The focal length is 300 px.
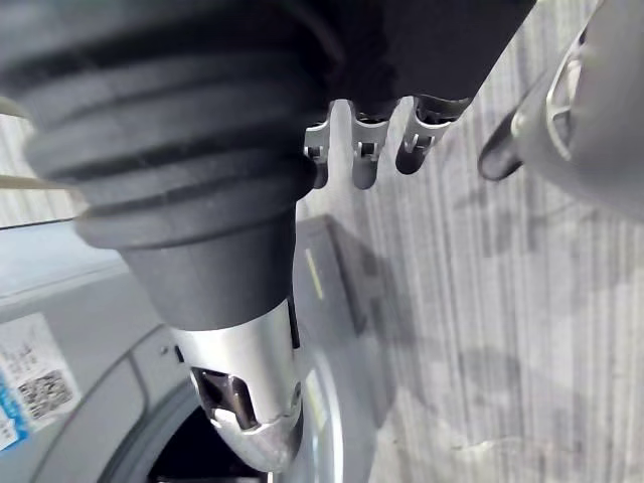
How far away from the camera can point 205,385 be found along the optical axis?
0.06 metres

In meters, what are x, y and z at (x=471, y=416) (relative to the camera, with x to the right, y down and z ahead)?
(0.343, 0.357, 0.663)

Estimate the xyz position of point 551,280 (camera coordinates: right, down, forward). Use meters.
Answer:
(0.426, 0.050, 0.544)

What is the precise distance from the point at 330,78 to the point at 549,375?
74.1cm

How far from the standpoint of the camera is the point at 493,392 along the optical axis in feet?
2.07

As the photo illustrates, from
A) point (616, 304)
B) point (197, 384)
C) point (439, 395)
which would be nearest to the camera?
point (197, 384)

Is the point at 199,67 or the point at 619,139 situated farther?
the point at 619,139

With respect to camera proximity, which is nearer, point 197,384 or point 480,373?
point 197,384

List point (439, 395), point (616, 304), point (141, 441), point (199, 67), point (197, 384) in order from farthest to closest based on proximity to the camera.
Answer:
point (439, 395) → point (616, 304) → point (141, 441) → point (197, 384) → point (199, 67)

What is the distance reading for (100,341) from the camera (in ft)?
0.69

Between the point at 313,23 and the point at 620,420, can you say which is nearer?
the point at 313,23

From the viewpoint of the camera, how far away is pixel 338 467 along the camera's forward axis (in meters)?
0.51

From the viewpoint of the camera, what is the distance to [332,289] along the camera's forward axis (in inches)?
24.04

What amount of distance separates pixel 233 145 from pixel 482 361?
71.9 cm

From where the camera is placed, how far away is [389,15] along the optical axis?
60 millimetres

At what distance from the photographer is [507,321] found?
58.8cm

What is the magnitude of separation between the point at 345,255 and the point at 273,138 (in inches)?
24.30

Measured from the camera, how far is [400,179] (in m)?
0.59

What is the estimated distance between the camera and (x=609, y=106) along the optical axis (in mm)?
155

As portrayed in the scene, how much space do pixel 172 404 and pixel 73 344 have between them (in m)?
0.10

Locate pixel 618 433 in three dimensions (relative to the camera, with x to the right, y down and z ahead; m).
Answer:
(0.582, 0.346, 0.564)

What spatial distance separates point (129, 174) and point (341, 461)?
600 millimetres
